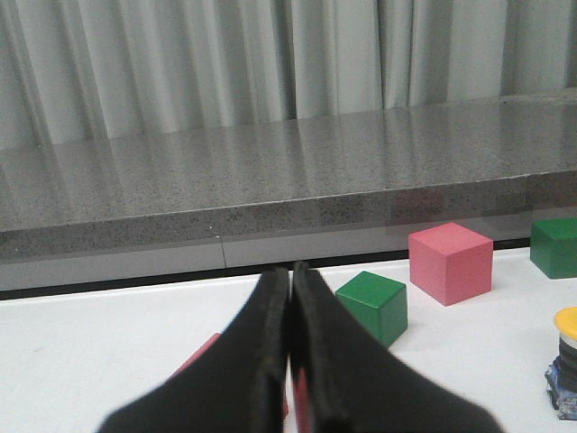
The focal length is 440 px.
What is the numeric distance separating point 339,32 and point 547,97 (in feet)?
1.670

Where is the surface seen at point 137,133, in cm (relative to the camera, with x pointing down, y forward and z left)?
(-16.7, 118.9, 40.7)

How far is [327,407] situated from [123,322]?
19.50 inches

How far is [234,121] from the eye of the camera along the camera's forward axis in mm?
1156

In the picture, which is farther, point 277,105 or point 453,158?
point 277,105

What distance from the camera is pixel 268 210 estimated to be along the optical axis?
0.541 m

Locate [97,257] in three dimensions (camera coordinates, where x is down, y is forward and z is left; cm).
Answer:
(7.8, 57.1, 24.6)

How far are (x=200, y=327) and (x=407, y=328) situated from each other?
216mm

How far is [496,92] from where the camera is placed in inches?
44.82

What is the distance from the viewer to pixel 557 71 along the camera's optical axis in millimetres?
1141

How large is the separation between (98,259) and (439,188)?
0.436 m

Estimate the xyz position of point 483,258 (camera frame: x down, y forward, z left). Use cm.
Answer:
(6.4, 46.1, -20.2)

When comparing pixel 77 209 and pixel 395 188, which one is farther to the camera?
pixel 77 209

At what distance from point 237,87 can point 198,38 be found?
152 mm

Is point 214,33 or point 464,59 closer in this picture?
point 214,33

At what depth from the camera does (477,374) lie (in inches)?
14.63

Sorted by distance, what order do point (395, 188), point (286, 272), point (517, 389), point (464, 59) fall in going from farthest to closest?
1. point (464, 59)
2. point (395, 188)
3. point (517, 389)
4. point (286, 272)

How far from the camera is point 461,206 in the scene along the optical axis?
0.538 m

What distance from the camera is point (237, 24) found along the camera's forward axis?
1115 millimetres

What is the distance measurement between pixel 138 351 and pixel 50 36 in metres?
0.941

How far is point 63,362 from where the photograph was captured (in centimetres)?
44.9

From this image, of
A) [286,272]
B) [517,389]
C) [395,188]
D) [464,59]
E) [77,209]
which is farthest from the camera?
[464,59]

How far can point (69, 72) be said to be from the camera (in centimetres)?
112.9
